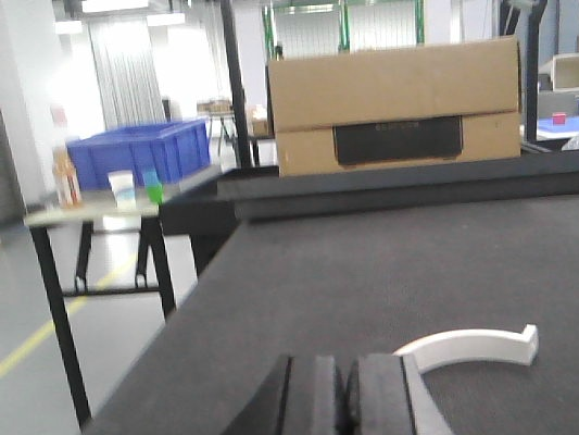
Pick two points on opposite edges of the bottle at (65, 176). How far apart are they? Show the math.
Real size ~ 18.7 cm
Endpoints: (59, 147), (72, 207)
Size in the image = sqrt((72 - 59)**2 + (207 - 147)**2) = 61 px
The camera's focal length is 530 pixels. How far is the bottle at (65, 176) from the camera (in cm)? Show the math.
Distance from the camera = focal length * real size / size in the image = 530 * 18.7 / 61 = 162.5 cm
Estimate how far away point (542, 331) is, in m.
0.502
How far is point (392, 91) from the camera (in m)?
1.023
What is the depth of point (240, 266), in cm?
80.4
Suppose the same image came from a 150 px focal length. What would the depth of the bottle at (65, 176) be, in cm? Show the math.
Distance from the camera = focal length * real size / size in the image = 150 * 18.7 / 61 = 46.0 cm
